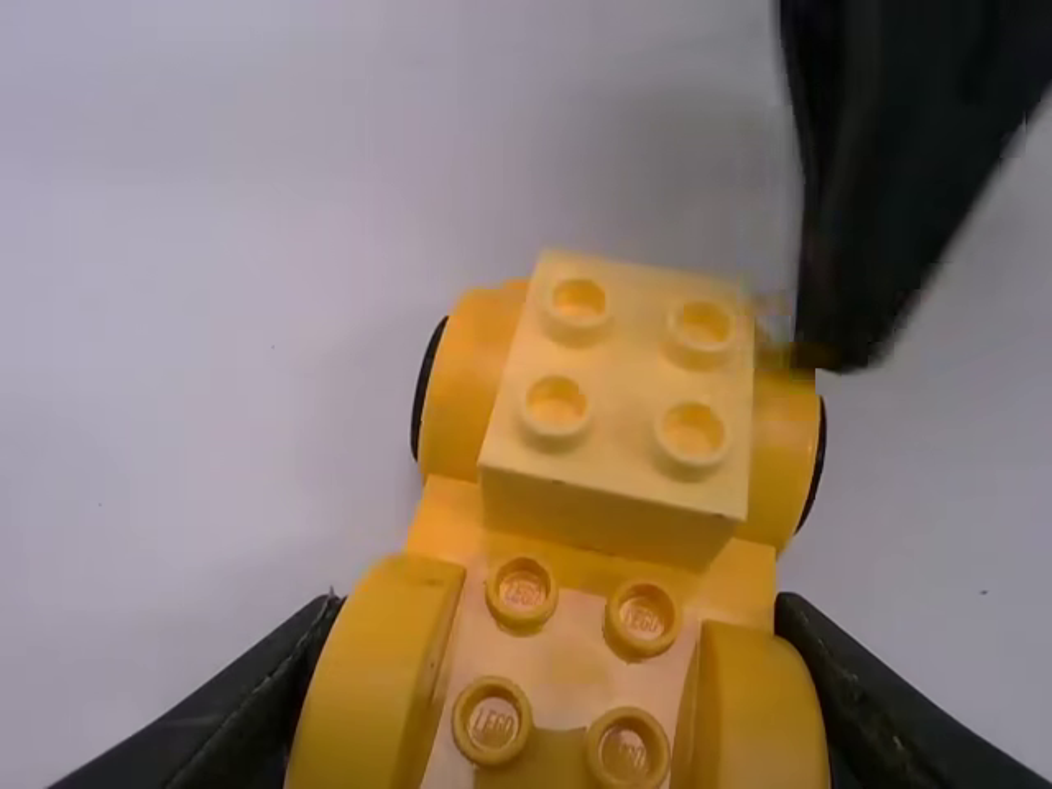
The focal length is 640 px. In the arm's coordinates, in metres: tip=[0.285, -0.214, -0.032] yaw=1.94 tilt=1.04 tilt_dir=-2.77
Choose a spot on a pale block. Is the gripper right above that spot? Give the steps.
Pale block: pixel (617, 395)
Going straight down, the gripper lands at: (543, 633)
Offset right in the picture ≈ 0.009 m
Offset up in the picture ≈ 0.019 m
Picture right, in the arm's axes = (cos(yaw), sin(yaw)) = (cos(1.94), sin(1.94)) = (-0.361, 0.933)
Picture up, in the arm's axes = (-sin(yaw), cos(yaw)) = (-0.933, -0.361)
Move = offset right * picture right + offset up * picture up = 0.009 * (-0.361, 0.933) + 0.019 * (-0.933, -0.361) = (-0.021, 0.002) m
Target = tip + move = (0.285, -0.214) + (-0.021, 0.002) = (0.264, -0.212) m
Length of the move = sqrt((-0.021)^2 + 0.002^2) = 0.021 m
Lined up (within 0.02 m)? 0.021 >= 0.02, so no
